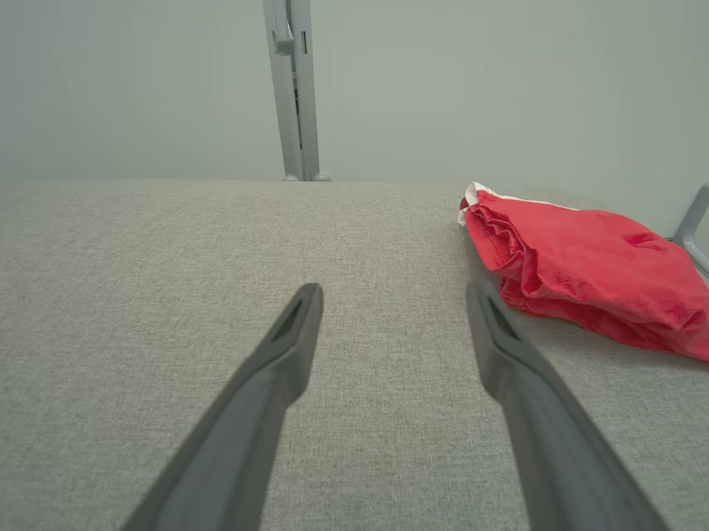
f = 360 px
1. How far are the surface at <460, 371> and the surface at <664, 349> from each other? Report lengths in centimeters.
14.3
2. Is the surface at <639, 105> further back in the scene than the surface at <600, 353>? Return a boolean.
true
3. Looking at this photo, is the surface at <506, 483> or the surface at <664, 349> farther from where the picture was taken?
surface at <664, 349>
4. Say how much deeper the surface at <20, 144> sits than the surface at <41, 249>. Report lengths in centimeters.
43.5
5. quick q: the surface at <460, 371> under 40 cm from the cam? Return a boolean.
true
